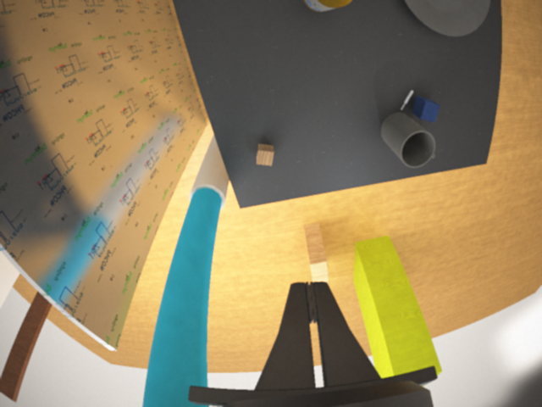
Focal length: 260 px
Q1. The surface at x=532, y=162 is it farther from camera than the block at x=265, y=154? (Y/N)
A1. Y

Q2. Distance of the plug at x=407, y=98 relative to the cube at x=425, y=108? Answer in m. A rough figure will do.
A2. Approximately 0.05 meters

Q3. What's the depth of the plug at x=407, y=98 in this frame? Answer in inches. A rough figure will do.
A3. Approximately 19 inches

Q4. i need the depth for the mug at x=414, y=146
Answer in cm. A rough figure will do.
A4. Approximately 52 centimeters

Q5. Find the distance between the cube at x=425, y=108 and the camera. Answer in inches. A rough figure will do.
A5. Approximately 18 inches

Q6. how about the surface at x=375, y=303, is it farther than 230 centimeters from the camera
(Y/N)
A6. N

